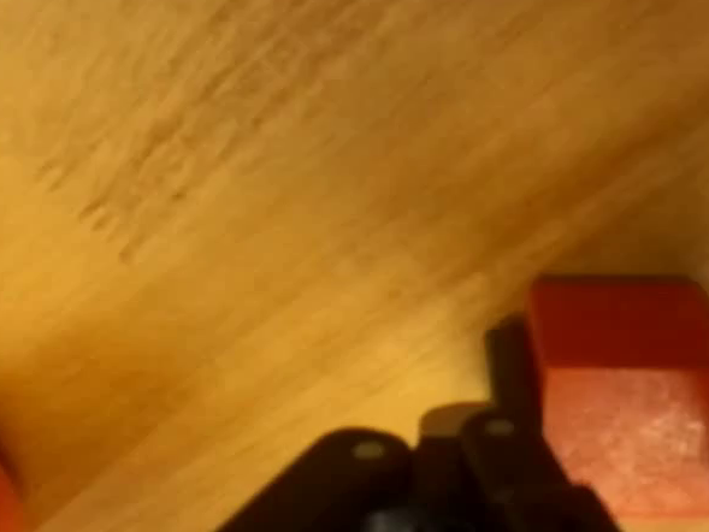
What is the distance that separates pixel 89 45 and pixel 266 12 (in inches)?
1.18

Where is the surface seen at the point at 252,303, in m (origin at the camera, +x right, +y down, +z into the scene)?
(-0.019, 0.007, 0.171)

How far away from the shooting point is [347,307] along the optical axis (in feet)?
0.556

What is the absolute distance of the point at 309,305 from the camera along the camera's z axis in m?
0.170

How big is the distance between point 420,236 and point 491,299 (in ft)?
0.061

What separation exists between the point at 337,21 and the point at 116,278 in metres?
0.065

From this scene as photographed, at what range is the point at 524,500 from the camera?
0.326ft

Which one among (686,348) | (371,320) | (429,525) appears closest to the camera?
(429,525)

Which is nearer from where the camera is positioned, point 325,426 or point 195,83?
point 195,83

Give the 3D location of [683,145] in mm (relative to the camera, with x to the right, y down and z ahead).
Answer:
(57, -21, 147)

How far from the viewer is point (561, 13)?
14.0cm

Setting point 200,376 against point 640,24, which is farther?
point 200,376

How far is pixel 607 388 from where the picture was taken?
0.446 ft

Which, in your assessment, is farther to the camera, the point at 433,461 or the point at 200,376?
the point at 200,376

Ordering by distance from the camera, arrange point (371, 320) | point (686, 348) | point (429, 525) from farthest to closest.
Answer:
point (371, 320)
point (686, 348)
point (429, 525)

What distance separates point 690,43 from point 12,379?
0.470 ft

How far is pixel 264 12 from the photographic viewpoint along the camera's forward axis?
0.476 ft

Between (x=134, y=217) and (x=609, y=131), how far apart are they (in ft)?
0.282

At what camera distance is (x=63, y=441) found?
0.628 ft

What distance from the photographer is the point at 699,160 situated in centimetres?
14.8

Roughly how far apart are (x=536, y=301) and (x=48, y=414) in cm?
10.3

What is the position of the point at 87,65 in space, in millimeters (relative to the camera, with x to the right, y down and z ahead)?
(-44, -33, 152)

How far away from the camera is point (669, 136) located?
0.147m
